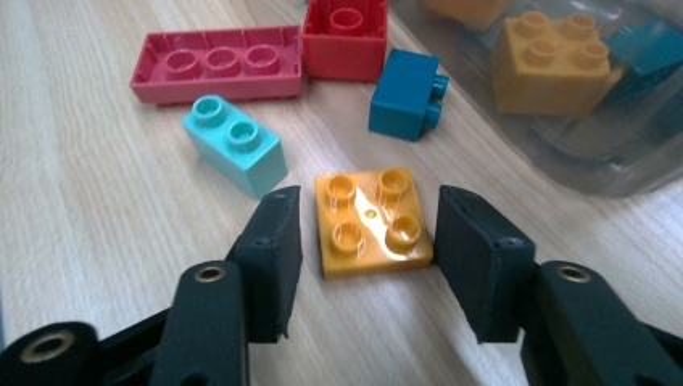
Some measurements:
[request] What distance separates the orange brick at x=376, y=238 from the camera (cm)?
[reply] 9.7 centimeters.
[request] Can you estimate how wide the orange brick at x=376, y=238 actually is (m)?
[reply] 0.027 meters.
